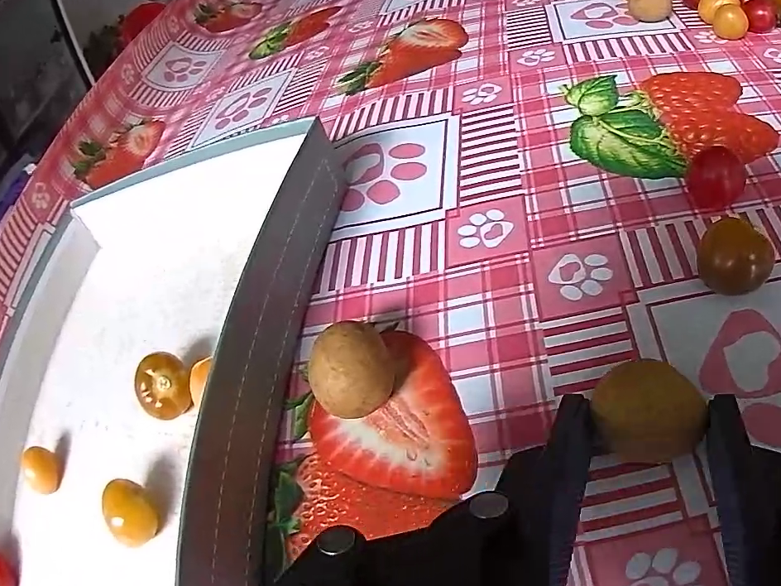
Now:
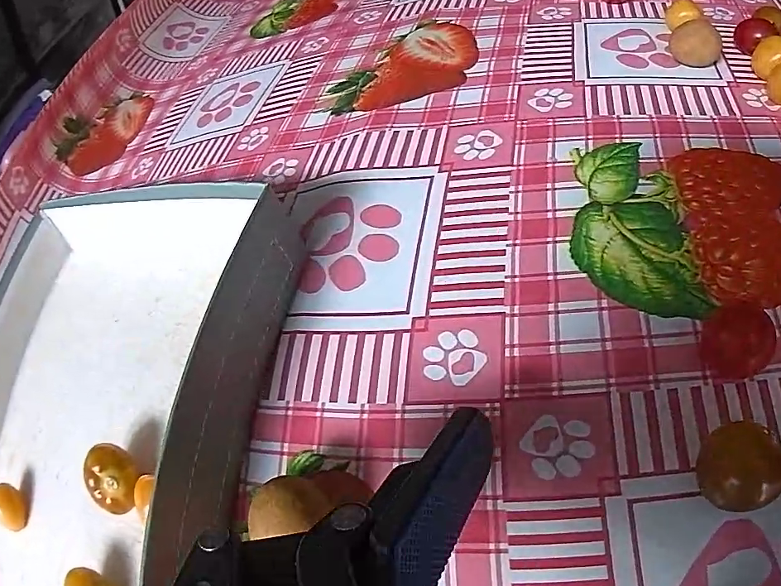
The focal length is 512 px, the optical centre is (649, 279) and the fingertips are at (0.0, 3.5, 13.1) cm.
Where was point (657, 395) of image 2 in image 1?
[658, 229]
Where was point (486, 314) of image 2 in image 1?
[508, 196]
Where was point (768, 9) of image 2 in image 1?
out of view
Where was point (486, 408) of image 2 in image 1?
[516, 258]
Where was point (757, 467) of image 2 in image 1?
[746, 251]
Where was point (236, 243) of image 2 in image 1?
[287, 169]
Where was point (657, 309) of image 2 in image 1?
[647, 174]
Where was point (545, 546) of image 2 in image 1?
[579, 351]
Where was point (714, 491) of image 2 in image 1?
[714, 277]
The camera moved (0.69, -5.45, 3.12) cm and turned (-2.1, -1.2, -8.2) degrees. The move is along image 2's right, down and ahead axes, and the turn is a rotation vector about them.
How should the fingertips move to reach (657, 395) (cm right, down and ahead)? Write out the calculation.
Match in image 1: (658, 229)
Lens distortion: small
Without the rotation = (658, 229) rotated by (2.1, 1.2, 8.2) degrees = (677, 213)
Disparity in y = 213 - 395 = -182 px
Pixels from centre = 213 - 279 = -66 px
Depth = (focal length * move down - pixels from centre * move ahead) / disparity = (512 * (-5.45) - (-66) * 3.12) / (-182) = (-2790.4 - (-205.92)) / (-182) = -2584.48 / (-182) = 14.2 cm
Right of the camera = (x - centre x) * depth / focal length = (657 - 649) * 14.2 / 512 = 0.2 cm
Down from the camera = (y - centre y) * depth / focal length = (395 - 279) * 14.2 / 512 = 3.2 cm
From the fingertips = (right, down, depth) - fingertips = (0.2, 3.2, 14.2) - (0.0, 3.5, 13.1) = (0.2, -0.3, 1.1) cm
Is that point where the fingertips would close? maybe
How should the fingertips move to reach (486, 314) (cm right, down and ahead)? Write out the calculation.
Match in image 1: (508, 196)
Lens distortion: small
Without the rotation = (508, 196) rotated by (2.1, 1.2, 8.2) degrees = (533, 159)
Disparity in y = 159 - 314 = -155 px
Pixels from centre = 159 - 279 = -120 px
Depth = (focal length * move down - pixels from centre * move ahead) / disparity = (512 * (-5.45) - (-120) * 3.12) / (-155) = (-2790.4 - (-374.4)) / (-155) = -2416 / (-155) = 15.6 cm
Right of the camera ~ -5.2 cm
Down from the camera ~ 1.1 cm
From the fingertips = (right, down, depth) - fingertips = (-5.2, 1.1, 15.6) - (0.0, 3.5, 13.1) = (-5.2, -2.4, 2.5) cm
Is that point where the fingertips would close? no
